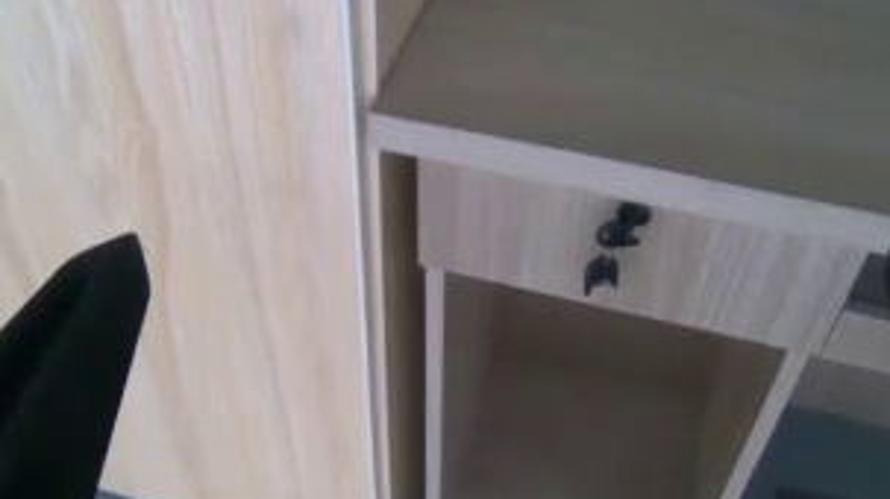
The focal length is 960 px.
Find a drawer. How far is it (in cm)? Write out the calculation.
Location: (732, 280)
Endpoints: (420, 210), (842, 303)
Span in pixels = √((842 − 420)² + (303 − 210)²) = 432 px
Actual span ≈ 26.8 cm
Distance from the camera = focal length × actual span ÷ span in pixels = 960 × 26.8 ÷ 432 = 59.6 cm
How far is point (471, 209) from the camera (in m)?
0.606
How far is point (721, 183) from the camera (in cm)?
53.1
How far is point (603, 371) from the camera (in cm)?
107.8
